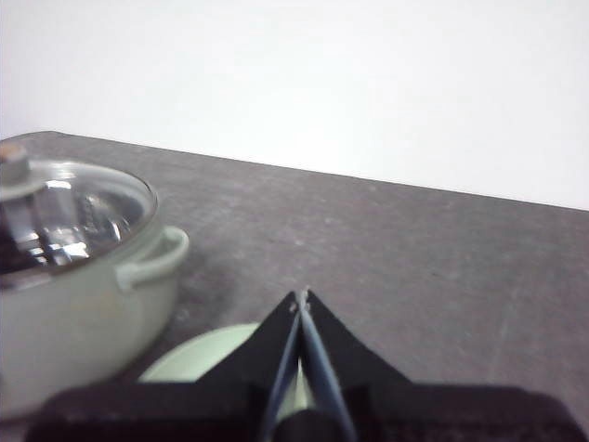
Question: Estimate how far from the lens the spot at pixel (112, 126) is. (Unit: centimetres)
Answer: roughly 103.4 centimeters

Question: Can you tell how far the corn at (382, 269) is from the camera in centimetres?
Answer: I can't see the corn here.

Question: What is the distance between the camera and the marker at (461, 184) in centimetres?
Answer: This image doesn't seem to have a marker in it.

